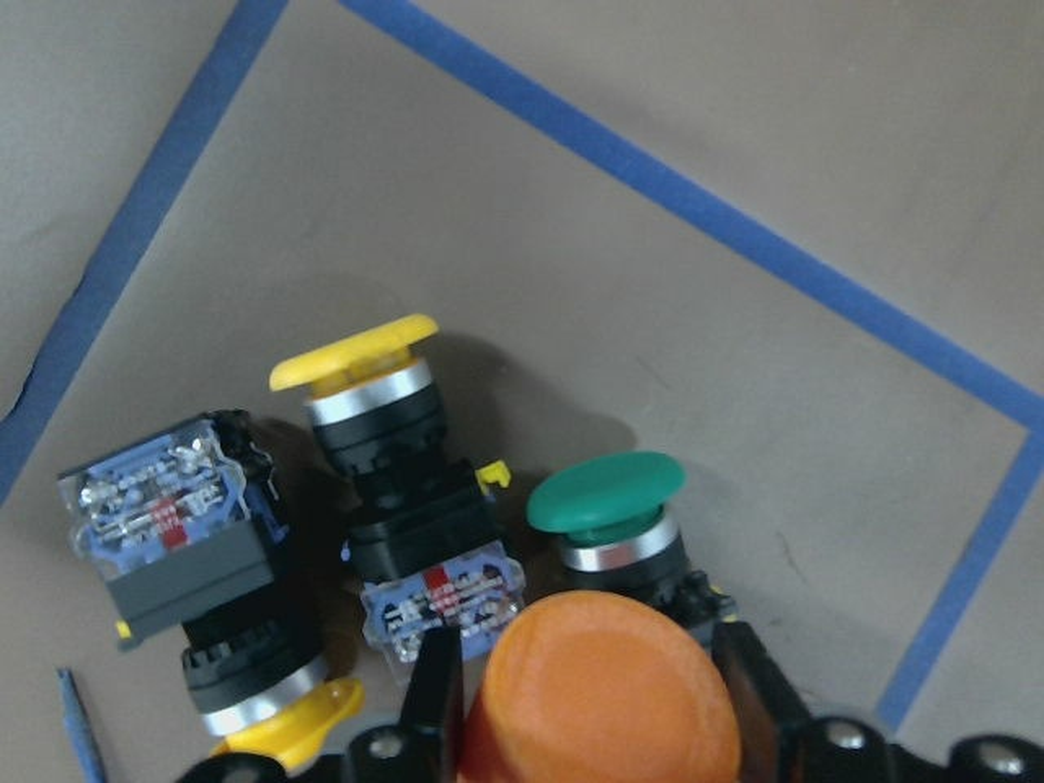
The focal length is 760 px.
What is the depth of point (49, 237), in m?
0.181
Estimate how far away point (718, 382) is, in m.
0.203
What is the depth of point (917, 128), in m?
0.206
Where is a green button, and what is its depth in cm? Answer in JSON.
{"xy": [607, 498], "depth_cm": 16.9}
